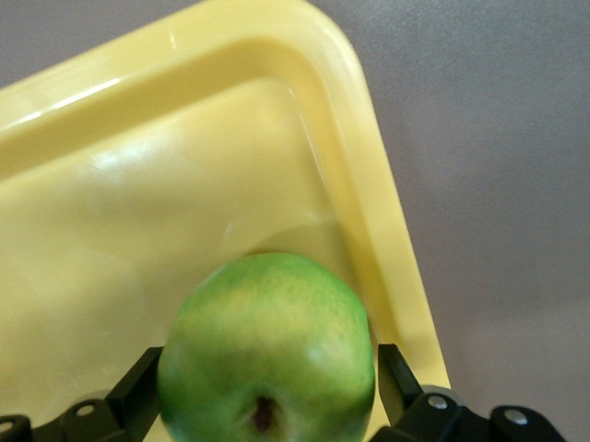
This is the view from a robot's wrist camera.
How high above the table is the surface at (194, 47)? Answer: 33 mm
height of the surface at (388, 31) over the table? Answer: 0 mm
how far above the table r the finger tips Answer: 20 mm
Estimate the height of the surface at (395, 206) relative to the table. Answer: 33 mm
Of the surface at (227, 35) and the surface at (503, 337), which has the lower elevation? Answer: the surface at (503, 337)
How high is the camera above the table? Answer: 156 mm
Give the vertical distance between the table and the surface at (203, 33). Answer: 34 mm
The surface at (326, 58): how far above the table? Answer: 33 mm
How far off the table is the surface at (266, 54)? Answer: 26 mm
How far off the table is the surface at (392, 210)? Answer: 33 mm
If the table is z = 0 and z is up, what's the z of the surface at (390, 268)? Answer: 33 mm
